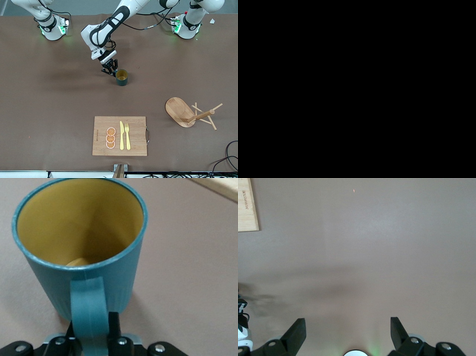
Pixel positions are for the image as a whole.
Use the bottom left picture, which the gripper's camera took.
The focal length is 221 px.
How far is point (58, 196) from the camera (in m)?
0.158
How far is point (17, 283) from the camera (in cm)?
22.4
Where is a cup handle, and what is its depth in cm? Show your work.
Location: (90, 314)
Edges: (72, 321), (108, 315)
Size in the image = sqrt((108 - 72)^2 + (321 - 315)^2) = 36 px
Physical size: about 1.9 cm
Distance = focal length * physical size / size in the image = 221 * 1.9 / 36 = 11.7 cm
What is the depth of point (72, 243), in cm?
20.2
